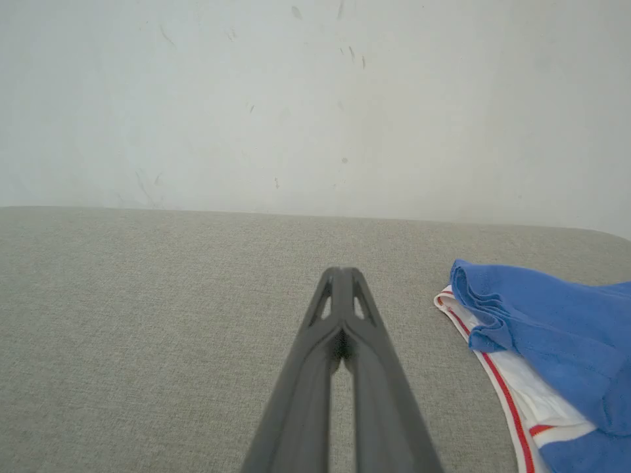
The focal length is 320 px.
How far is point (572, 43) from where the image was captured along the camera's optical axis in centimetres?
42.1

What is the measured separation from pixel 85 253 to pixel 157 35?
1.147 ft

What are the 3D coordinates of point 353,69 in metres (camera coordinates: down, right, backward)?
(-0.255, 0.057, -0.490)

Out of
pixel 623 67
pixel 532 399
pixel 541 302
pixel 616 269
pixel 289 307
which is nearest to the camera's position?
pixel 532 399

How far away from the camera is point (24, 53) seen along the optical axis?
55.4 cm

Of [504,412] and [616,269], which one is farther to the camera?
[616,269]

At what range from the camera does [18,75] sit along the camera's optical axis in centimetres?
57.6

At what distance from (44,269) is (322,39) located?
1.496ft

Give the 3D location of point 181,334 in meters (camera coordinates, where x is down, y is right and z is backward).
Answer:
(0.078, -0.108, -0.270)

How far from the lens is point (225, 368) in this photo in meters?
0.24

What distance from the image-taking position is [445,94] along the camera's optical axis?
1.591 feet

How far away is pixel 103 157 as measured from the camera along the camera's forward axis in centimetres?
63.8

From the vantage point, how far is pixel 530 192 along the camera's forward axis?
544 millimetres

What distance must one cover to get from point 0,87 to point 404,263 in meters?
0.76

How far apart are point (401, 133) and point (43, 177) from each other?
71.0 centimetres

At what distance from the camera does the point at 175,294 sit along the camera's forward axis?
1.024ft

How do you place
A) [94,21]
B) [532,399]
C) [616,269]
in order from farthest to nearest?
[94,21]
[616,269]
[532,399]

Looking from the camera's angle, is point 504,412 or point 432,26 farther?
point 432,26

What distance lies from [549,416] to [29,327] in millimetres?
396

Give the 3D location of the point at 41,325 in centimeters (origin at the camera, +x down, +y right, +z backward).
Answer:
(7.5, -23.0, -28.4)

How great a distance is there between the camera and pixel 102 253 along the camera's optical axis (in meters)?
0.39

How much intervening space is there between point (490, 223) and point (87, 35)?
0.75 m

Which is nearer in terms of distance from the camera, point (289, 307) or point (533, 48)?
point (289, 307)
